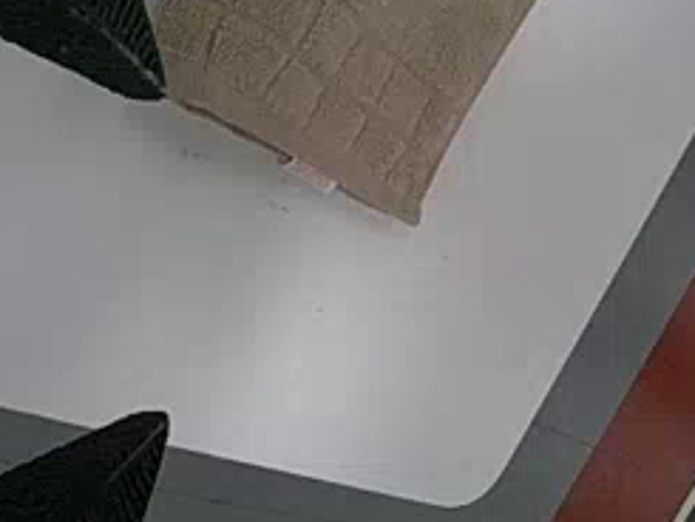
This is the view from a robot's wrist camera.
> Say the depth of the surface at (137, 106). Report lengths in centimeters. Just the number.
27.3
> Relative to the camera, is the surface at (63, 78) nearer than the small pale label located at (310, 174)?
Yes
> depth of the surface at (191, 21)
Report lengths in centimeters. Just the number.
24.9
